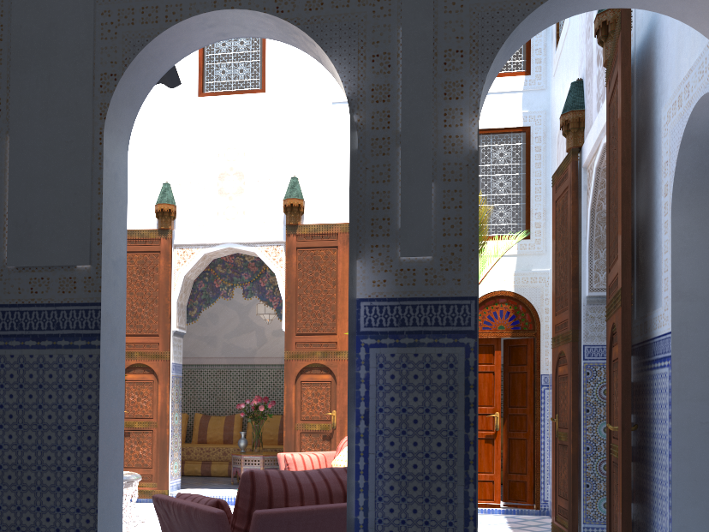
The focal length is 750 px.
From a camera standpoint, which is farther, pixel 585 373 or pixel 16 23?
pixel 585 373

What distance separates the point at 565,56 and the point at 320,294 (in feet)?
8.75

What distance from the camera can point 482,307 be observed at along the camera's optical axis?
657cm

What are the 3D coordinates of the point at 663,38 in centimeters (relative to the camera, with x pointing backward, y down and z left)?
(-312, -86, -118)

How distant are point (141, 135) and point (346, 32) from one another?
218 inches

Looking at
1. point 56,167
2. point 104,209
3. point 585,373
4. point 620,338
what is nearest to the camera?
point 104,209

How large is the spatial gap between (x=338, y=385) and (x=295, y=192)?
5.79 ft

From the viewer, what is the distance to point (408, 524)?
6.12 ft

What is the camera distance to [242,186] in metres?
7.03

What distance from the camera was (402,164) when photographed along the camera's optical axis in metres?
2.03

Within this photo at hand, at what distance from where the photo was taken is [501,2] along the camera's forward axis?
6.84ft

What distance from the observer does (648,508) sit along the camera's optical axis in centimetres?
298

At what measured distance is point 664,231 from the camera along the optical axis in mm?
2948

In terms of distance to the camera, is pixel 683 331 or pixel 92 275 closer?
pixel 92 275

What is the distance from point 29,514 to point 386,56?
5.23 feet

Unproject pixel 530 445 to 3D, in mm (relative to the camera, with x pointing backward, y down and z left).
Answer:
(-6306, 1526, -1504)

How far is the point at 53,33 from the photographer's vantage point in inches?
88.4

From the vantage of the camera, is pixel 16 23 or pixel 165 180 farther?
pixel 165 180

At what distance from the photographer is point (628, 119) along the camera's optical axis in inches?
126

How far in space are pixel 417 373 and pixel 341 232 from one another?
4.87m

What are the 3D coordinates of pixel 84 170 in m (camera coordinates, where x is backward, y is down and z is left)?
(-2.16, -0.27, 0.76)

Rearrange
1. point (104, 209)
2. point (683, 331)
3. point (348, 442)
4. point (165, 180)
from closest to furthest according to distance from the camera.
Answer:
1. point (348, 442)
2. point (104, 209)
3. point (683, 331)
4. point (165, 180)

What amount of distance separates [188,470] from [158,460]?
173cm
